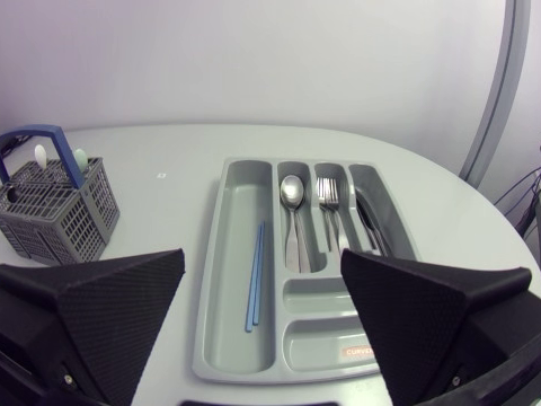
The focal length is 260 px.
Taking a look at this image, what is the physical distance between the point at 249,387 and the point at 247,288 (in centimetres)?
13.2

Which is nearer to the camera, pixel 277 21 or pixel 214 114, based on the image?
pixel 277 21

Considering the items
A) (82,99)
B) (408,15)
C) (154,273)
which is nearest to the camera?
(154,273)

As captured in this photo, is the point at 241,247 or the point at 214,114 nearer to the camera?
the point at 241,247

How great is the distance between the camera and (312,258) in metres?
0.354

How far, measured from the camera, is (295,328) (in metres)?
0.261

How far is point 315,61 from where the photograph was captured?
1.944 ft

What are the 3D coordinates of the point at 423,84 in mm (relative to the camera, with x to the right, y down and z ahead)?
(458, -347, 604)

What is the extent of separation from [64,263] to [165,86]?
0.551 meters

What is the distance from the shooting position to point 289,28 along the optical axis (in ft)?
1.753

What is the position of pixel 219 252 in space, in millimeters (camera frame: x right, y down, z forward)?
(-67, 65, 329)

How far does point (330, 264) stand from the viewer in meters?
0.300

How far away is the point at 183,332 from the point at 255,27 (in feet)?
2.147

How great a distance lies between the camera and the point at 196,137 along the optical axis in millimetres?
640

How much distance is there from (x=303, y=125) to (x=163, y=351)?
25.94 inches

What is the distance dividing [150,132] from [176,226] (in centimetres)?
40.3

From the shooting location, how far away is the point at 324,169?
46.0cm

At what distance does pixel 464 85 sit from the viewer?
1.911ft

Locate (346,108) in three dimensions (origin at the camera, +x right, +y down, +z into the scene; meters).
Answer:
(0.220, -0.268, 0.680)

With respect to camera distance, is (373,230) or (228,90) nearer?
(373,230)

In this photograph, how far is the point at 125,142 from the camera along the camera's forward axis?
2.033 feet

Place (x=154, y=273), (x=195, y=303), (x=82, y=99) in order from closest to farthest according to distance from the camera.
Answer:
(x=154, y=273)
(x=195, y=303)
(x=82, y=99)

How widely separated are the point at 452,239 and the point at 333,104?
0.479 metres
